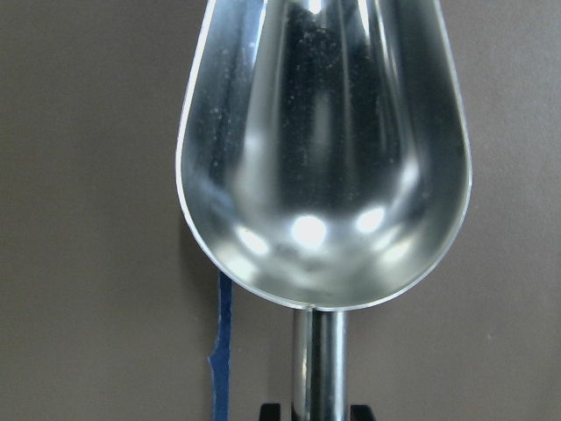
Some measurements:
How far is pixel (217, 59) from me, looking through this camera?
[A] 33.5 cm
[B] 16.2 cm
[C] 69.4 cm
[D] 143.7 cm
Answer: B
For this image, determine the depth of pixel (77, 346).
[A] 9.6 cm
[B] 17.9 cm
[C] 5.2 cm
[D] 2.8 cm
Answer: B
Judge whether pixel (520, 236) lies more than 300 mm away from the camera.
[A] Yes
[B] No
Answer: B
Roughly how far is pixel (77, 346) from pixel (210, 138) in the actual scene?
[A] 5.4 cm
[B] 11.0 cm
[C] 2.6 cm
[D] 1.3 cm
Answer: B
